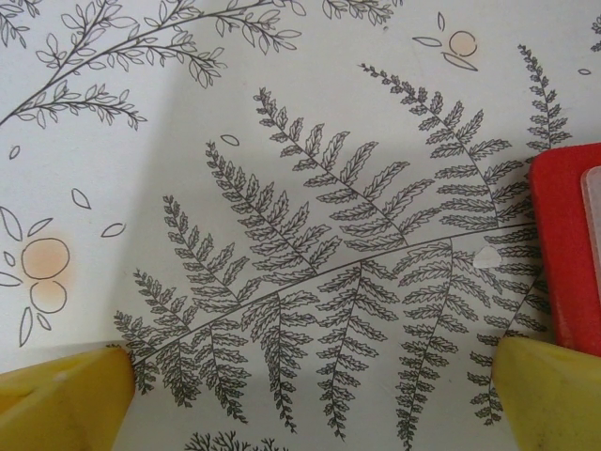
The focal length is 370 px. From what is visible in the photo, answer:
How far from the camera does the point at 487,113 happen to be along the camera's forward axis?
9.8cm

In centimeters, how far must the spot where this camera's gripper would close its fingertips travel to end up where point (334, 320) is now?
1.2

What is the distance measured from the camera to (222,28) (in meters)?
0.099

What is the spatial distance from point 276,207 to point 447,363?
6.0cm

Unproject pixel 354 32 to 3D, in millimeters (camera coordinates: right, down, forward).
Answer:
(14, -53, 99)

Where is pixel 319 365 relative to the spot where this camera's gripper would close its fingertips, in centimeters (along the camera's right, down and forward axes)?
(0.2, 0.2, 0.1)

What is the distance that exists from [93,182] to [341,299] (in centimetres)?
7.3

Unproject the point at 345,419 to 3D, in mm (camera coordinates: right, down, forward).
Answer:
(11, 50, 94)

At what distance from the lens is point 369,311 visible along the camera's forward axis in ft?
0.313

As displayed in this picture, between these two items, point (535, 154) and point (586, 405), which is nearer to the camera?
point (586, 405)

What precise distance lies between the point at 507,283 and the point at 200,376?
3.31 inches

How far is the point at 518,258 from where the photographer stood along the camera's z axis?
0.315ft

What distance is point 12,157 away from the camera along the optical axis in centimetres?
9.7

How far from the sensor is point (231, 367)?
0.095 meters

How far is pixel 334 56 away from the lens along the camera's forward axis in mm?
99

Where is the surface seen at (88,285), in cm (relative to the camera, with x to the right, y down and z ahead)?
(-5.7, 1.6, 9.6)

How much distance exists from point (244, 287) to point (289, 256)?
0.047ft

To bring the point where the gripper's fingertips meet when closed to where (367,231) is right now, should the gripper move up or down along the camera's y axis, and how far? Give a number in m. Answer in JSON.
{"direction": "up", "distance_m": 0.033}

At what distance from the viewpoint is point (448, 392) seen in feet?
0.310

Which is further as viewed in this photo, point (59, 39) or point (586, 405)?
point (59, 39)

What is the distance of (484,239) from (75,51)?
4.78 inches

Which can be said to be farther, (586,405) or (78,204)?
(78,204)

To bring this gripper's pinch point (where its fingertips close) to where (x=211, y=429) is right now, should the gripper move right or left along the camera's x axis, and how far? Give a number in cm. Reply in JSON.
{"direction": "left", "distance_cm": 2.6}

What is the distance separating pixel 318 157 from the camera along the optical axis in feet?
0.319

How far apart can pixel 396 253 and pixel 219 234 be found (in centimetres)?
4.7
